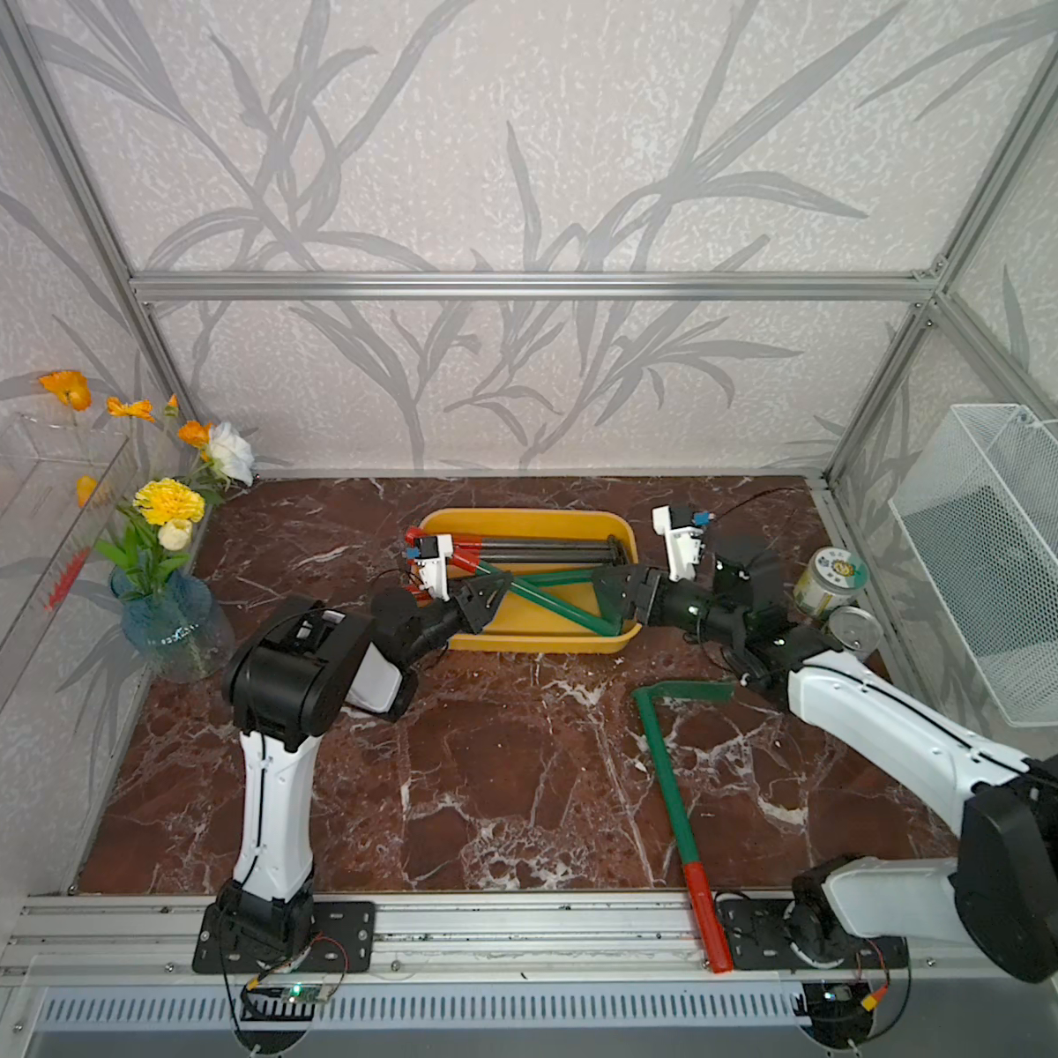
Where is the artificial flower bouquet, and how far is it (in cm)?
(171, 499), 77.2 cm
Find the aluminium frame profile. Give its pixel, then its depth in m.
(150, 287), 0.950 m
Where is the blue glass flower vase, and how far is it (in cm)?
(175, 627), 88.4 cm
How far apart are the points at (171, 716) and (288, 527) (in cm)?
36.7
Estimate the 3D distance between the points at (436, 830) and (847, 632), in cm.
64.5
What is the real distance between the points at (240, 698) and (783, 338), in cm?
96.9
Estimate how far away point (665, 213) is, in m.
0.910
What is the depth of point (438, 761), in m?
0.890
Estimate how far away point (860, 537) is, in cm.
119.3
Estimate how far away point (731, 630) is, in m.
0.690
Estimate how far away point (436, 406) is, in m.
1.165
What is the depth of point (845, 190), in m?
0.887
